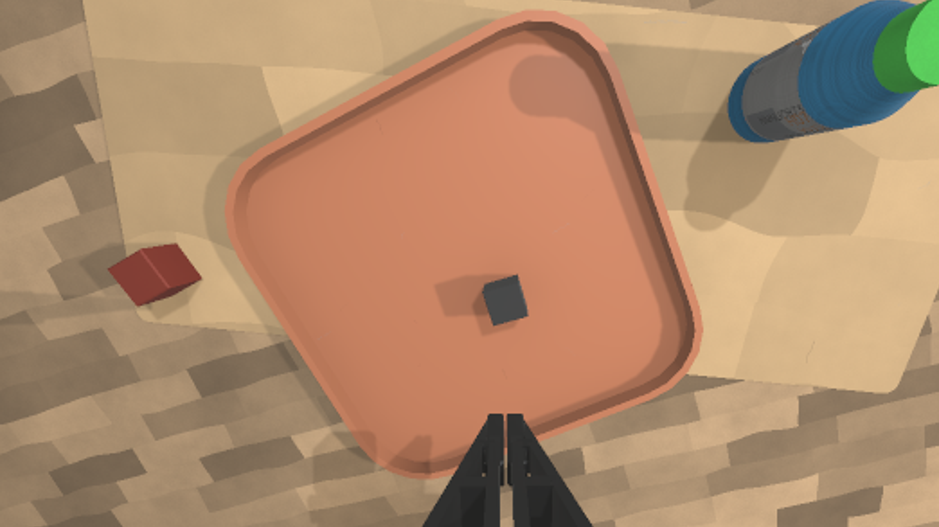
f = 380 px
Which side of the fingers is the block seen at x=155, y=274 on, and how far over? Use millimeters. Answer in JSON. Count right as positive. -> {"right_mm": -218}
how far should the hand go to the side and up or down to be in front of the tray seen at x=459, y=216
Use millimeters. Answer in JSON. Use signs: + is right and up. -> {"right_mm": -29, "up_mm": 53}
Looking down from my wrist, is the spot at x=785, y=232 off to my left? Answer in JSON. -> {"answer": false}
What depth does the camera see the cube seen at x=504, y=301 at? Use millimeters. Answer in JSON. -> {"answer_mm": 241}
